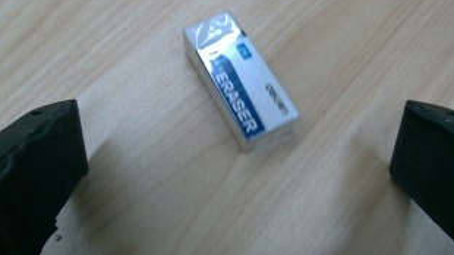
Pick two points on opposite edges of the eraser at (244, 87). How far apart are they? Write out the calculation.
True size ≈ 4.3 cm
Edges: (204, 20), (275, 138)
Apparent size = sqrt((275 - 204)^2 + (138 - 20)^2) = 138 px
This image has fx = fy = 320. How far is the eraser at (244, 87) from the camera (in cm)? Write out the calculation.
Depth = focal length * true size / apparent size = 320 * 4.3 / 138 = 10.0 cm
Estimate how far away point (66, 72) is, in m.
0.11
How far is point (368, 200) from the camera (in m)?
0.09
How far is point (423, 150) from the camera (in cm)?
7.4
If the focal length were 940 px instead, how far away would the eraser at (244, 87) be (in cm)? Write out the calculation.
Depth = focal length * true size / apparent size = 940 * 4.3 / 138 = 29.3 cm
